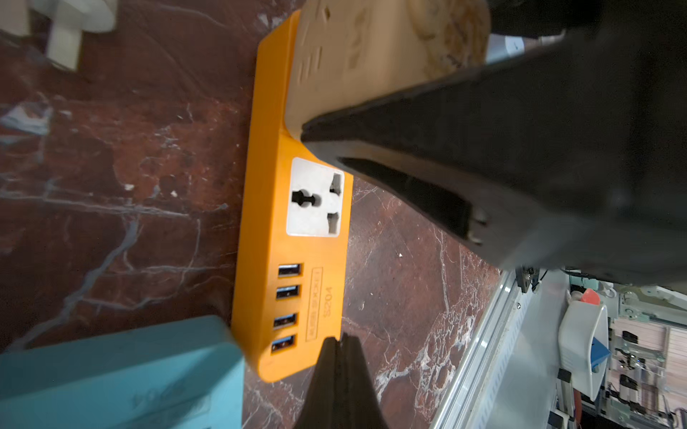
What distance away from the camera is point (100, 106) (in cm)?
9.4

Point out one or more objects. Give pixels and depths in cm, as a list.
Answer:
- blue strip (111,379): 7.5 cm

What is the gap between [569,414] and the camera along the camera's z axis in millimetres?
702

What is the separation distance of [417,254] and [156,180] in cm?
20.7

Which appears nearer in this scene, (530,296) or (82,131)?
(82,131)

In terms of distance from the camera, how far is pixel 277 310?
10.7 cm

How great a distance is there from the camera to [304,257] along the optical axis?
4.51 inches

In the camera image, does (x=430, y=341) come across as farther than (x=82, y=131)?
Yes

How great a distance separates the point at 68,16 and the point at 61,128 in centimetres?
3.5

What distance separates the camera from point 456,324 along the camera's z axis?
0.939ft

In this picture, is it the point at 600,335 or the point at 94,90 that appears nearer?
the point at 94,90

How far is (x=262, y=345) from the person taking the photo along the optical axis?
103 mm

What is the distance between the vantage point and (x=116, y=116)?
0.097m

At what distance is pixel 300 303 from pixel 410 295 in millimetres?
144

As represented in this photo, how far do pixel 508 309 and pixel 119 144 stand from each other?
50.2 cm

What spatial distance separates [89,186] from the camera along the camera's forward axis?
0.092 meters

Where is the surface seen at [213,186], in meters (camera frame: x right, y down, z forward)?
(-0.064, -0.013, 0.119)

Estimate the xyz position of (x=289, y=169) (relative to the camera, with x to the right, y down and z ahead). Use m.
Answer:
(-0.023, -0.018, 0.107)
